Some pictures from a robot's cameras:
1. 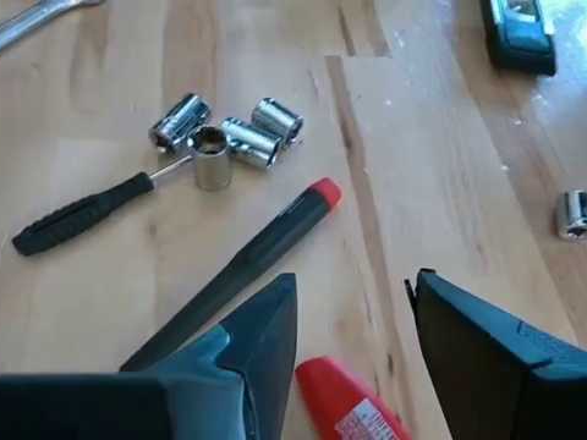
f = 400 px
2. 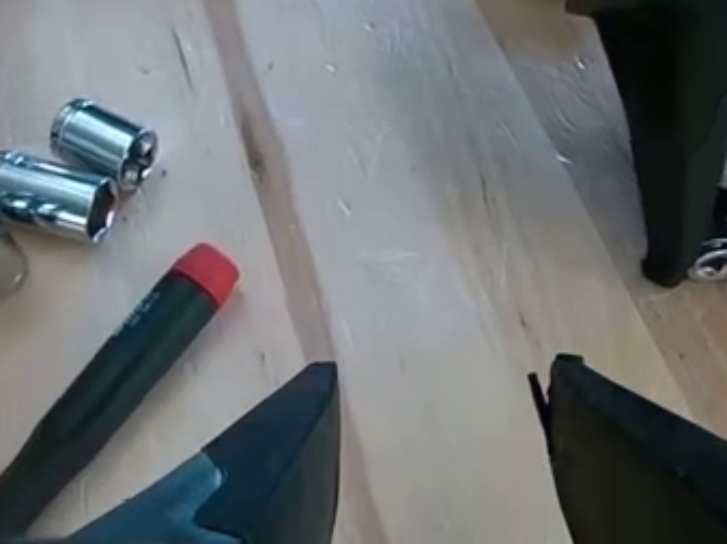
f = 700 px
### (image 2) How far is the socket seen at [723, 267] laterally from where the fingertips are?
8.1 cm to the right.

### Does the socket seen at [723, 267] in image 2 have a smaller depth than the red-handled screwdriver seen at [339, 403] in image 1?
No.

